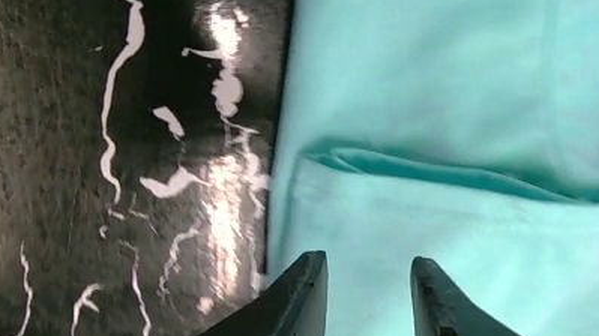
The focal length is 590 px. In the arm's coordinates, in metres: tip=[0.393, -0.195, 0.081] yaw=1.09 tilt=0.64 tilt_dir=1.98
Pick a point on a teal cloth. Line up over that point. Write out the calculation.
Teal cloth: at (539, 20)
Where the gripper would land: (301, 196)
Gap right in the image ~ 0.086 m
Gap up in the image ~ 0.055 m
Image right, in the arm's axes = (cos(yaw), sin(yaw)) = (cos(1.09), sin(1.09)) = (0.462, 0.887)
Image up, in the arm's axes = (-sin(yaw), cos(yaw)) = (-0.887, 0.462)
Move = gap right * image right + gap up * image up = 0.086 * (0.462, 0.887) + 0.055 * (-0.887, 0.462) = (-0.009, 0.102) m
New position = tip + move = (0.393, -0.195) + (-0.009, 0.102) = (0.384, -0.093) m
Distance to move = sqrt((-0.009)**2 + 0.102**2) = 0.102 m
Lined up already (within 0.02 m)? 0.102 >= 0.02, so no
